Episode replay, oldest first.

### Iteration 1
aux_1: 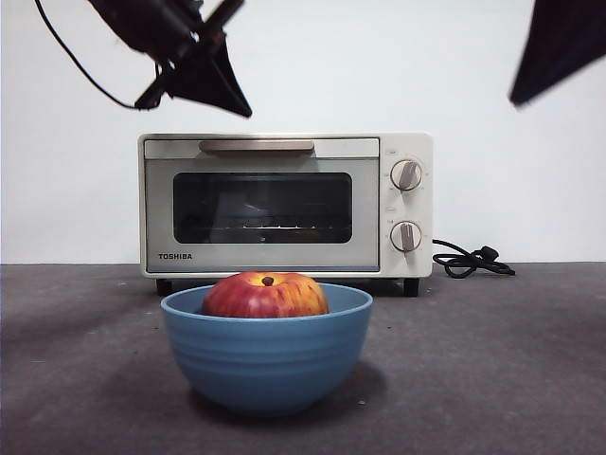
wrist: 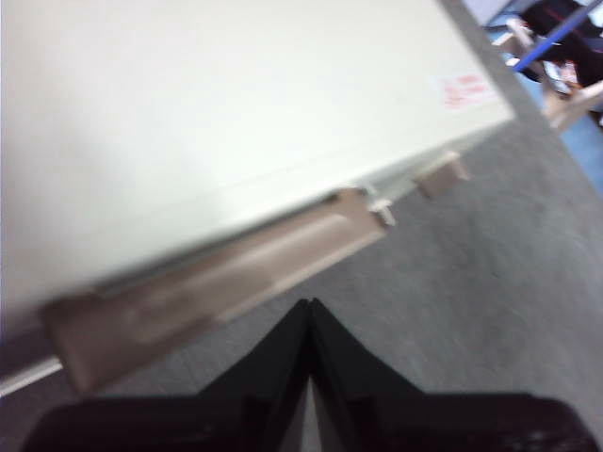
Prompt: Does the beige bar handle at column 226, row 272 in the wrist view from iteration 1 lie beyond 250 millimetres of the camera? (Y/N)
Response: N


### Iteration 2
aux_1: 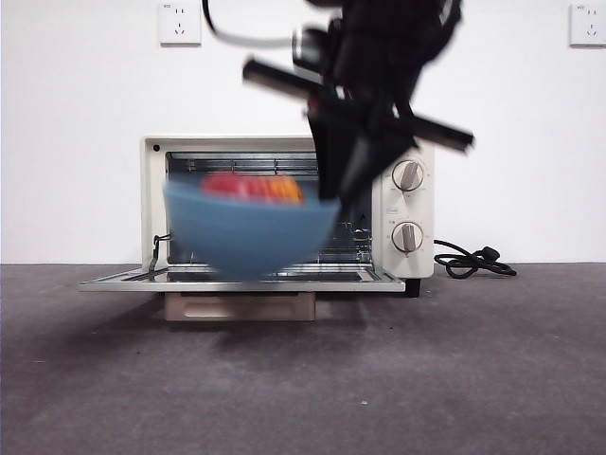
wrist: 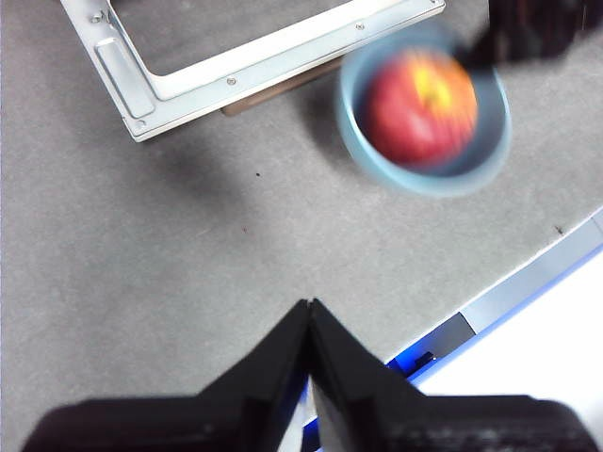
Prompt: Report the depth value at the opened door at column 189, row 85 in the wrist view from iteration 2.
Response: Approx. 327 millimetres


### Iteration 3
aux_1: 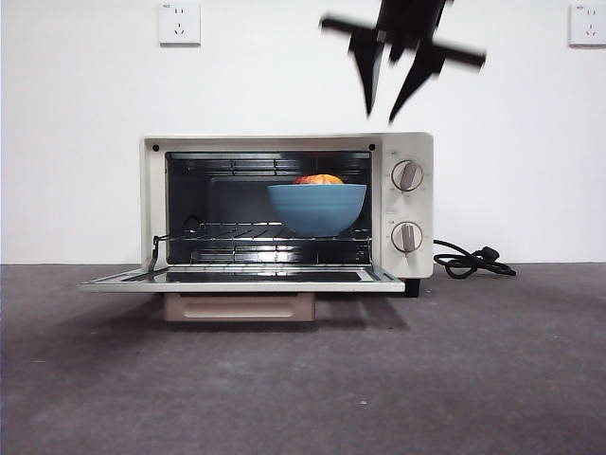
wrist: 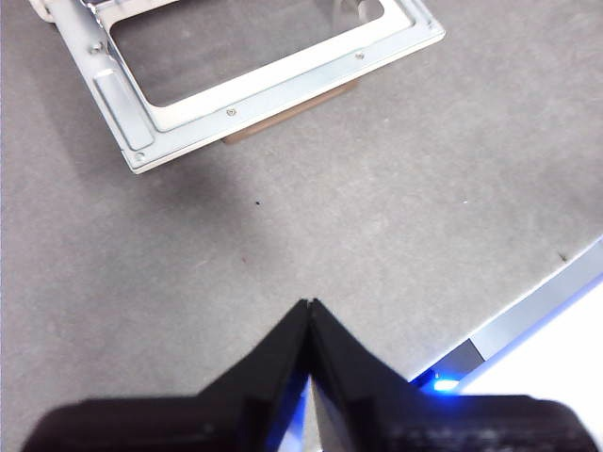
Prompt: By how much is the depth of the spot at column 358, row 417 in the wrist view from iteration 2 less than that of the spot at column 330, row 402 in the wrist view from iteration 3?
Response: 27 millimetres

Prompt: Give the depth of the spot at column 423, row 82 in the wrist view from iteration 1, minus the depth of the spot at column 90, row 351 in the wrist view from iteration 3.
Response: -68 millimetres

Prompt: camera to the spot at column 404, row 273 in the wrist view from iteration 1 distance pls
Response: Approx. 466 millimetres

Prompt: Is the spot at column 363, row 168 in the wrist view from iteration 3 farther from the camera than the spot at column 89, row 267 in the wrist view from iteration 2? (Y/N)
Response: Y

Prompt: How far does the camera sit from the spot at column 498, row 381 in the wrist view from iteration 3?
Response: Approx. 345 millimetres

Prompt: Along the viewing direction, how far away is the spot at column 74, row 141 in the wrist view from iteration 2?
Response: Approx. 347 millimetres

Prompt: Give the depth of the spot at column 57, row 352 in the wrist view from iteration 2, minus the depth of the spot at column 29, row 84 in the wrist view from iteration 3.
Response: -56 millimetres

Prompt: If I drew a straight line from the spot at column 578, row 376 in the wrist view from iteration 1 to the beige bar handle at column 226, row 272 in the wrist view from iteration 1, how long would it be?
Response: Approx. 556 millimetres

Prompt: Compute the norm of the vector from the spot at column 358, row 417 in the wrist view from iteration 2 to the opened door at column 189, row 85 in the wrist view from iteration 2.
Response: Approx. 313 millimetres

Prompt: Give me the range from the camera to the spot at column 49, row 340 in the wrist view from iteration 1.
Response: Approx. 124 millimetres

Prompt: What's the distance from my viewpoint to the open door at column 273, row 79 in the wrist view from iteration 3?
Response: Approx. 343 millimetres

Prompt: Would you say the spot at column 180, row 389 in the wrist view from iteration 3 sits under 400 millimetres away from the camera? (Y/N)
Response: Y

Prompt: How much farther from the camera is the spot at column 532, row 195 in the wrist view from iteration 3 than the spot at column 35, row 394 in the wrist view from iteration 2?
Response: 95 millimetres

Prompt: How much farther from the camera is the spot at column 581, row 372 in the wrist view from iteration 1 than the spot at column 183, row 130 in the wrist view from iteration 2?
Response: 180 millimetres

